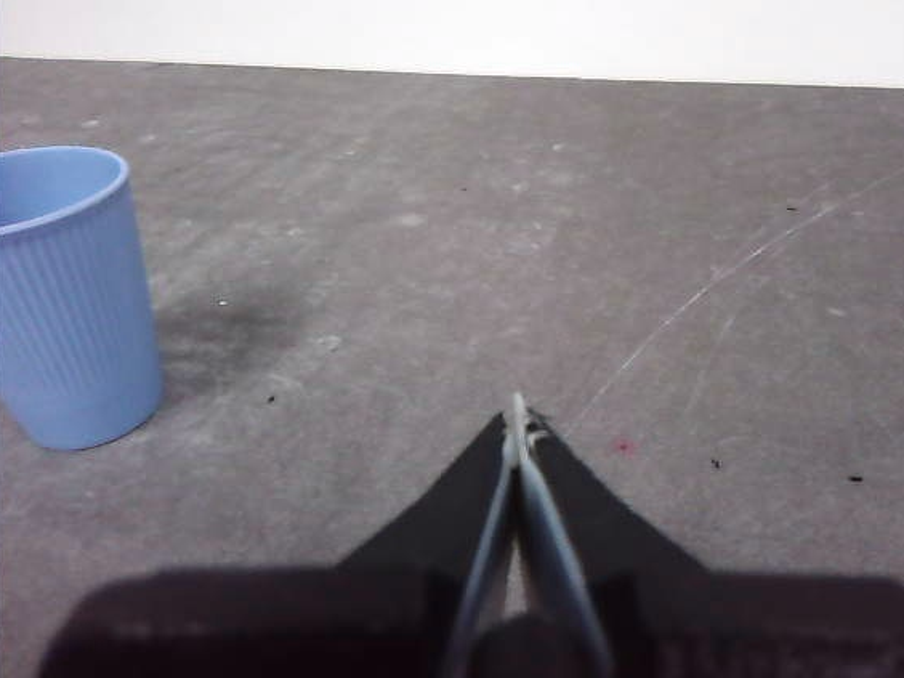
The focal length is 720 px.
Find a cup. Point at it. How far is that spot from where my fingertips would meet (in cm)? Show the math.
Where the fingertips would meet: pixel (516, 430), depth ~ 13.4 cm
Cup: pixel (76, 356), depth ~ 27.7 cm
Ahead = object depth - fingertip depth = 27.7 - 13.4 = 14.3 cm
Right of the fingertips ~ -16.8 cm
Down from the fingertips ~ -0.1 cm
Distance = sqrt(ahead**2 + right**2 + down**2) = sqrt(14.3**2 + (-16.8)**2 + (-0.1)**2) = 22.1 cm
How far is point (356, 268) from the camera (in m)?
0.426
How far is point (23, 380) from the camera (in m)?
0.275
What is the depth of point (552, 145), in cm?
58.6
